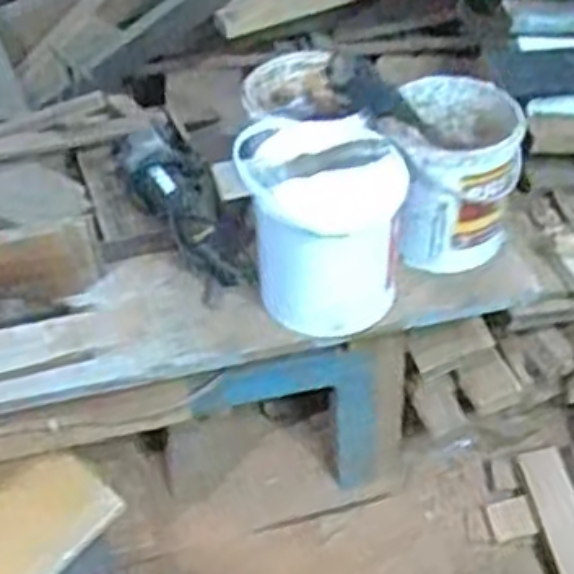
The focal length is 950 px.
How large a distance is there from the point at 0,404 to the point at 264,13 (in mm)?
838

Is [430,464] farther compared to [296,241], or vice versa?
[430,464]

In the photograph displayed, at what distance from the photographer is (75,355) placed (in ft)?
3.878

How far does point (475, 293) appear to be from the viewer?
1.246 meters

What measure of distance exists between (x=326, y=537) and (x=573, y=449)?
46.0 centimetres

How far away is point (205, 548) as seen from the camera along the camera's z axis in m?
1.502

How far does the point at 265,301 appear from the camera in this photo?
1.186m

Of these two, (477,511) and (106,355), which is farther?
(477,511)

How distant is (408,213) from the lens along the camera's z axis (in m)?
1.201

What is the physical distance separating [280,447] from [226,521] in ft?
0.486

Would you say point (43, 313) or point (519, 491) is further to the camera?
point (519, 491)

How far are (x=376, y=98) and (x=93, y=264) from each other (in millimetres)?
419

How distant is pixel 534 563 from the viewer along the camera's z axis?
5.086 ft

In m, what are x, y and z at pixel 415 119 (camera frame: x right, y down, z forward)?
(0.166, -0.217, 1.228)

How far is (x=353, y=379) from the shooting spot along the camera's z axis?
4.709ft

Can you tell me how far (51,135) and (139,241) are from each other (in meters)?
0.220

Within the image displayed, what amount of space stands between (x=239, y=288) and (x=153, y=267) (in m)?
0.122

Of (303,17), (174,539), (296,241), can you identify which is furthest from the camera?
(303,17)

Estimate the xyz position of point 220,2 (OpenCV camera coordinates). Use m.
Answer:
(-0.109, -0.470, 1.599)

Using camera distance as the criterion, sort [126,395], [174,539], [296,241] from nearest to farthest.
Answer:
[296,241], [126,395], [174,539]

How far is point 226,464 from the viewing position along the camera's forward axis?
5.095 ft

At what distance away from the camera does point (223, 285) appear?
1.261m

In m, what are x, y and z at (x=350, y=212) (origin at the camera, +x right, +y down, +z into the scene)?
(0.074, -0.087, 1.106)
